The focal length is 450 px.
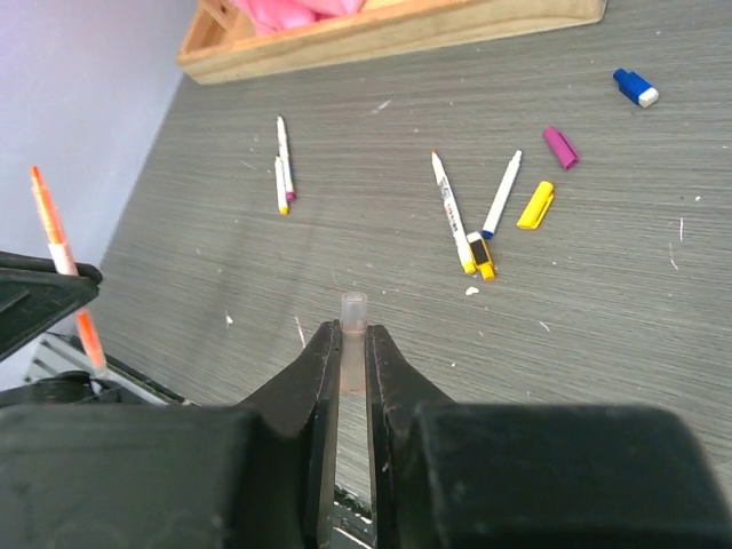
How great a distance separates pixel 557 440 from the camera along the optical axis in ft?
0.107

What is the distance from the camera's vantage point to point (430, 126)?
1.474ft

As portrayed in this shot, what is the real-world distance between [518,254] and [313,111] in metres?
0.318

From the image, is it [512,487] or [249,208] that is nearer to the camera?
[512,487]

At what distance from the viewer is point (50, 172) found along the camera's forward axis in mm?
660

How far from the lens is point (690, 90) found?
0.336 meters

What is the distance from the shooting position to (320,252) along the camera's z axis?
472 mm

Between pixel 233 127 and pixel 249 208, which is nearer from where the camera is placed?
pixel 249 208

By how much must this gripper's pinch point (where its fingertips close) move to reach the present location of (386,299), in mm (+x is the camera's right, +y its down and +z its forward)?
(26, 0, 265)

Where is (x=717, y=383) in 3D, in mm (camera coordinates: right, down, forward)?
(222, 64, 276)

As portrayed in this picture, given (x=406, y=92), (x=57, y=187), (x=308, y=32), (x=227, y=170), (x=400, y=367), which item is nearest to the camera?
(x=400, y=367)

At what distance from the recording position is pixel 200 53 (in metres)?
0.628

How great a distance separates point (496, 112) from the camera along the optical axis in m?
0.415

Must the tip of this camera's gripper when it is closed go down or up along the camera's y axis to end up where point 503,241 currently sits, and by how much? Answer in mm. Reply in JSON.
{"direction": "up", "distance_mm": 49}

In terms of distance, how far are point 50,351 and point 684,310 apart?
79.2 cm

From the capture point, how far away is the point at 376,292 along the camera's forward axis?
42.2 cm

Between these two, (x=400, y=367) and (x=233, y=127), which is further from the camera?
(x=233, y=127)

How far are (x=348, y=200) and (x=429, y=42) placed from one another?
188 mm

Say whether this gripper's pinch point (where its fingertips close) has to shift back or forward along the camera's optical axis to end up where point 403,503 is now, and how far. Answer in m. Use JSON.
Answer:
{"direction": "back", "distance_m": 0.096}

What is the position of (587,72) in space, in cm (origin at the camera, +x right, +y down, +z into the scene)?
(19.5, -17.8, 38.2)

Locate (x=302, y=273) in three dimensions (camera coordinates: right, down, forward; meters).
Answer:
(-0.061, -0.006, 0.475)

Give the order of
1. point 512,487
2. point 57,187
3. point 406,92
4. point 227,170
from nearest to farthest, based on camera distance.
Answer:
1. point 512,487
2. point 406,92
3. point 227,170
4. point 57,187

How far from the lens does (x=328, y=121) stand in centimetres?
52.7

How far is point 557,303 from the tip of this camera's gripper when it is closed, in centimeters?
24.2

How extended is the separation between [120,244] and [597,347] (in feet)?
2.144

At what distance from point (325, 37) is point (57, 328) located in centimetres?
60.3
